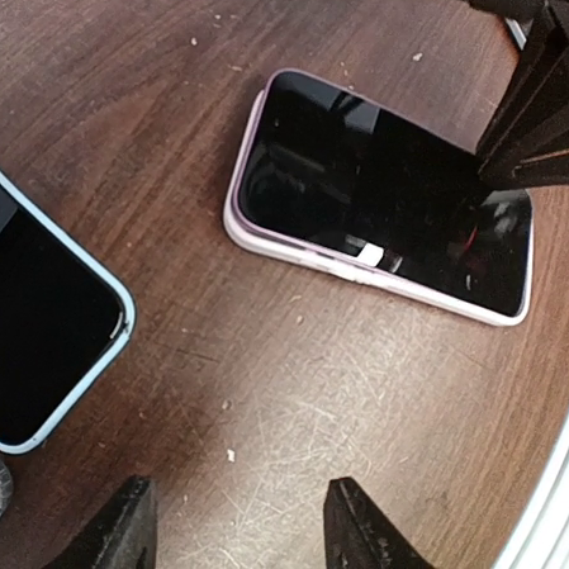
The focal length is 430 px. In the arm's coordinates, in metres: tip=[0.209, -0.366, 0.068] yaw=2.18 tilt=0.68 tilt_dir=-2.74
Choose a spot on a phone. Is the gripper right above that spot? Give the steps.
Phone: pixel (347, 191)
Spot straight below the gripper: (216, 456)
Offset right in the picture ≈ 0.048 m
Offset up in the picture ≈ 0.100 m
Picture right, in the arm's axes = (cos(yaw), sin(yaw)) = (cos(2.18), sin(2.18)) = (-0.572, 0.820)
Picture up, in the arm's axes = (-sin(yaw), cos(yaw)) = (-0.820, -0.572)
Move = offset right × picture right + offset up × picture up = 0.048 × (-0.572, 0.820) + 0.100 × (-0.820, -0.572) = (-0.109, -0.018) m
Goal = tip + move = (0.209, -0.366) + (-0.109, -0.018) = (0.100, -0.384) m
Distance to move = √((-0.109)² + (-0.018)²) = 0.110 m
Lined up (within 0.02 m)? 0.110 ≥ 0.02, so no
